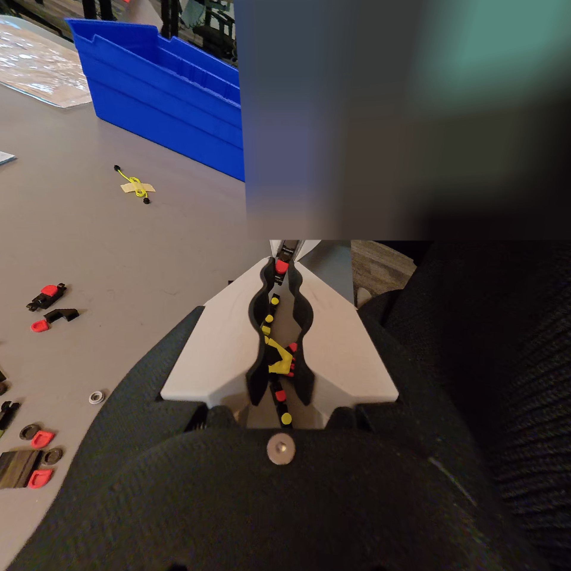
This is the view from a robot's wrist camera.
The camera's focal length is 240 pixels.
Let me know whether the point at (509, 470) is farther from the camera than 7.2 centimeters. Yes or no? -> Yes
Of the point at (184, 15) and the point at (13, 568), which is a longer way from the camera? -> The point at (184, 15)
Any idea how far the point at (13, 568) is from the point at (509, 470)? -> Approximately 19.0 centimeters
Of the point at (534, 330) and the point at (191, 359), which is a longer way from the camera? -> The point at (534, 330)
How far back from the lens is the point at (350, 342)? -> Approximately 8.0 centimeters
Estimate depth: the point at (354, 355). -> Approximately 7.6 centimeters
Distance of the point at (534, 330) relative to the point at (350, 342)? -> Approximately 13.7 centimeters
